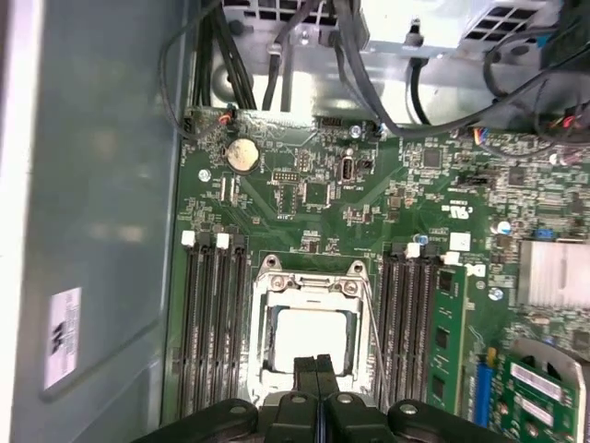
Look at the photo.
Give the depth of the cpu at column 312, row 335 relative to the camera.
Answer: ~226 millimetres
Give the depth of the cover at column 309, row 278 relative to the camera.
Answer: ~229 millimetres
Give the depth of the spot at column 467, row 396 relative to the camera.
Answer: ~238 millimetres
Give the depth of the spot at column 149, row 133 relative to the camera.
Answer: ~186 millimetres
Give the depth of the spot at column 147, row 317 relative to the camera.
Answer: ~202 millimetres
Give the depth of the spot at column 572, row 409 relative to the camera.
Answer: ~170 millimetres
